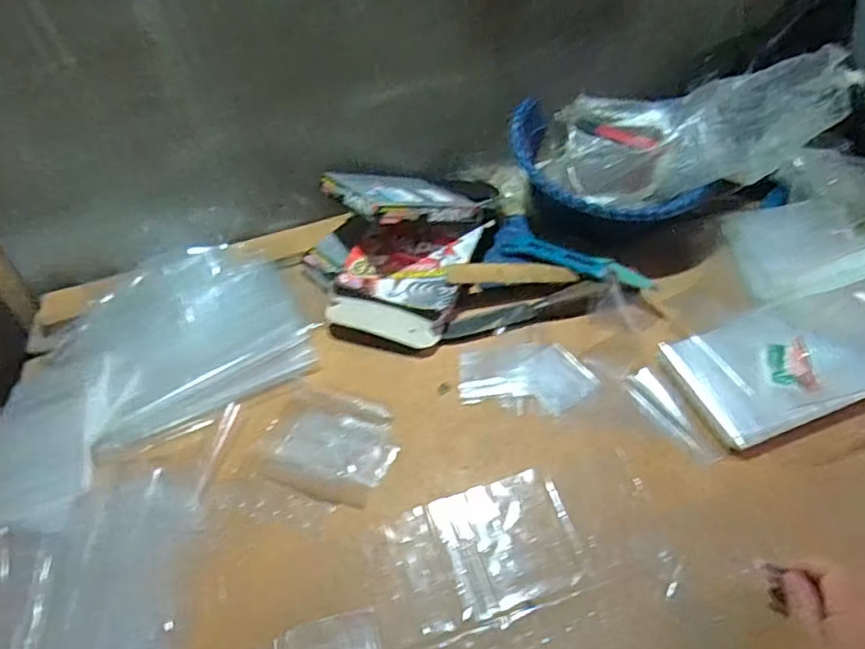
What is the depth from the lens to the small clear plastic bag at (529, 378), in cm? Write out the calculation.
Opposite edges: (458, 373), (600, 383)
Actual size parallel to the image plane ~ 14.9 cm
Apparent size = sqrt((600 - 458)**2 + (383 - 373)**2) = 142 px
Focal length ~ 590 px
Depth = focal length * actual size / apparent size = 590 * 14.9 / 142 = 61.9 cm
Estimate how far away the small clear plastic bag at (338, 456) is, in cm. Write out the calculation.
Opposite edges: (277, 422), (389, 470)
Actual size parallel to the image plane ~ 12.2 cm
Apparent size = sqrt((389 - 277)**2 + (470 - 422)**2) = 122 px
Depth = focal length * actual size / apparent size = 590 * 12.2 / 122 = 59.0 cm
